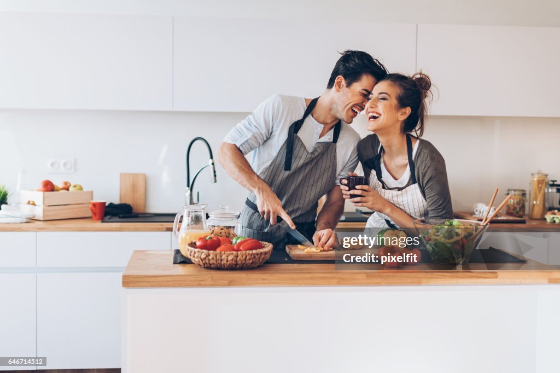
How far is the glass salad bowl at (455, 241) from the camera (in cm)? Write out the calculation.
Edge pixels: (415, 226), (488, 226)
Physical size ≈ 24.5 cm
Apparent size = 488 − 415 = 73 px
Focal length ≈ 520 px
Distance = focal length × physical size ÷ apparent size = 520 × 24.5 ÷ 73 = 174.5 cm
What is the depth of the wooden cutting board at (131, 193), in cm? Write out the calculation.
Edge pixels: (134, 172), (134, 212)
Physical size ≈ 27.4 cm
Apparent size = 212 − 172 = 40 px
Distance = focal length × physical size ÷ apparent size = 520 × 27.4 ÷ 40 = 356.2 cm
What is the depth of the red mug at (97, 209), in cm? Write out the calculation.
Edge pixels: (98, 201), (98, 220)
Physical size ≈ 12.0 cm
Apparent size = 220 − 201 = 19 px
Distance = focal length × physical size ÷ apparent size = 520 × 12.0 ÷ 19 = 328.4 cm
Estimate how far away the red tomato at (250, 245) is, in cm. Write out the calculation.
Edge pixels: (239, 247), (262, 245)
Physical size ≈ 7.8 cm
Apparent size = √((262 − 239)² + (247 − 245)²) = 23 px
Distance = focal length × physical size ÷ apparent size = 520 × 7.8 ÷ 23 = 176.3 cm
